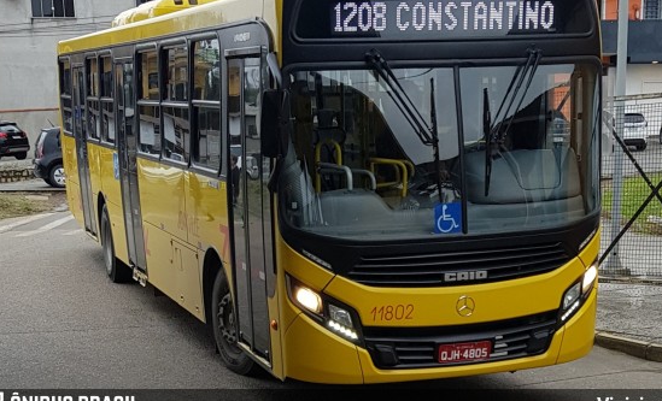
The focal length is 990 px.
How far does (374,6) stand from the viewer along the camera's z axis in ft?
21.2

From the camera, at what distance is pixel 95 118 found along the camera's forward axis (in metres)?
12.9

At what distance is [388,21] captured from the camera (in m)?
6.45

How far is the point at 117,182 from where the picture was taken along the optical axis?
1188cm

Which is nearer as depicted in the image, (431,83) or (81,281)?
(431,83)

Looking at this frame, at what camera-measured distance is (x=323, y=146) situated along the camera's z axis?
6432 mm

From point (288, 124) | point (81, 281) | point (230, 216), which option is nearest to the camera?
point (288, 124)

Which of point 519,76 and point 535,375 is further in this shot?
point 535,375

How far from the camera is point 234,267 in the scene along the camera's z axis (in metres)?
7.59

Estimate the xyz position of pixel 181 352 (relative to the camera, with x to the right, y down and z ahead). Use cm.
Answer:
(-138, 140, 916)

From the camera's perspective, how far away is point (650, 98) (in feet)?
33.5

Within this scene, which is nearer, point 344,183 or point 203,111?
point 344,183

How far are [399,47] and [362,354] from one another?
79.1 inches

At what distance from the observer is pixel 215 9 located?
803 centimetres

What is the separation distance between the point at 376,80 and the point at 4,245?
1290 cm

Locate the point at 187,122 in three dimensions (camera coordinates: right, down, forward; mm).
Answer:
(-1268, -693, 8753)

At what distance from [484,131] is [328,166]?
1056 millimetres

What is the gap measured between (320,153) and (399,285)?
1002 millimetres

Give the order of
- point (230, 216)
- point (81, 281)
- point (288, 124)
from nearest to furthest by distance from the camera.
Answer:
point (288, 124)
point (230, 216)
point (81, 281)

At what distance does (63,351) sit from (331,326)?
385cm

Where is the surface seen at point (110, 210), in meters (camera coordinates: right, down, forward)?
(-2.81, 0.12, 12.64)

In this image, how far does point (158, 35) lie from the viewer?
966 centimetres

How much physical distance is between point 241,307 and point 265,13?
228 centimetres
